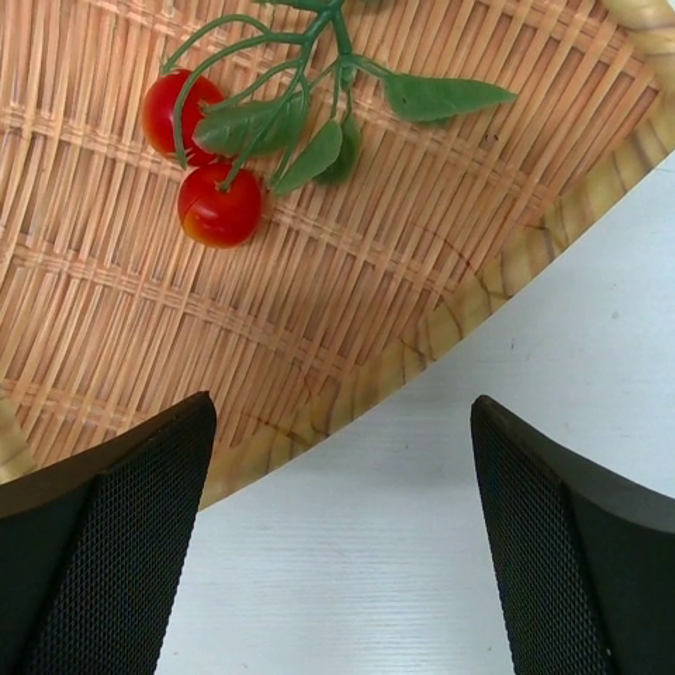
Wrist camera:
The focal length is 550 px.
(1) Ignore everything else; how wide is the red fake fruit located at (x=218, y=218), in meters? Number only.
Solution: 0.023
